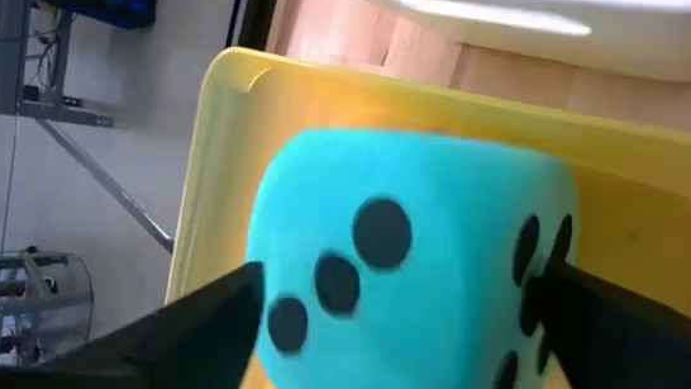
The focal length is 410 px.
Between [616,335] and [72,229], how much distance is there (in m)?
3.389

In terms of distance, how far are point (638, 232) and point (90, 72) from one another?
10.283 ft

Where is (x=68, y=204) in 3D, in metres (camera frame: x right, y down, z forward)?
(-1.922, 0.072, 2.914)

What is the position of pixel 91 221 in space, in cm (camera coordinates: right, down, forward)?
(-160.6, 17.0, 264.8)

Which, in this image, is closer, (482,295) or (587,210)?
(482,295)

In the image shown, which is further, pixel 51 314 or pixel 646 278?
pixel 51 314

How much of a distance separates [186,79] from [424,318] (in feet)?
6.767

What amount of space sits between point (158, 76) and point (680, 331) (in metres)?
2.334

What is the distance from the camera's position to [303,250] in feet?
0.330

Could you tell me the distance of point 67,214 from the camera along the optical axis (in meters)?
2.913

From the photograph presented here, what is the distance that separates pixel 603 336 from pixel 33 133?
4186mm

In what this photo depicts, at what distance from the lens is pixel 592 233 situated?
0.450ft

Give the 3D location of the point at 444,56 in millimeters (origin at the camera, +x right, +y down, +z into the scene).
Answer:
(45, -62, 183)

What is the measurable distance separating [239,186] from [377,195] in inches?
5.12

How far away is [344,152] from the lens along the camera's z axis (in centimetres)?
9.8

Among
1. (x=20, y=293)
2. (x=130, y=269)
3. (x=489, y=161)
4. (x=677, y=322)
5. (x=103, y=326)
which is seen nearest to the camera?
(x=677, y=322)

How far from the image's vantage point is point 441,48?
185mm

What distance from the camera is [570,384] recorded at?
87 mm

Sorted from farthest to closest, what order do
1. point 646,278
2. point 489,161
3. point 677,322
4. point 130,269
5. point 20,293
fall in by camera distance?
point 20,293, point 130,269, point 646,278, point 489,161, point 677,322

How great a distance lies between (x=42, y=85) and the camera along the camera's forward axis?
2.291 meters

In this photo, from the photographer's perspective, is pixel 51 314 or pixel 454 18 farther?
pixel 51 314

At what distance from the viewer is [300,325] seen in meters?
0.100

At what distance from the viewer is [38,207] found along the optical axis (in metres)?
3.329
